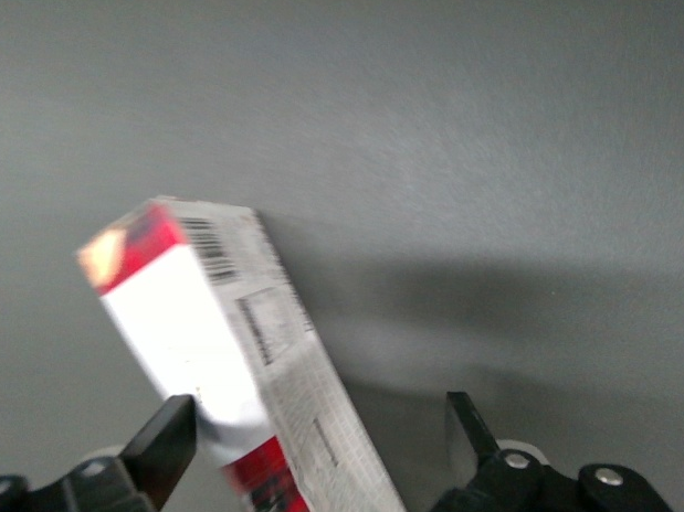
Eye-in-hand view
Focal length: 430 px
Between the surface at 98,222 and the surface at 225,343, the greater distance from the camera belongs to the surface at 98,222.
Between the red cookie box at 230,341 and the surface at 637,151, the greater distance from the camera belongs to the surface at 637,151.
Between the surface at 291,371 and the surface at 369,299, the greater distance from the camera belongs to the surface at 369,299.
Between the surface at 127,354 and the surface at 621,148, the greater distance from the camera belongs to the surface at 127,354.
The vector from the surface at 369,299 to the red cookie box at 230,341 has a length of 0.093m.
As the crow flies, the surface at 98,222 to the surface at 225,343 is 0.167m.
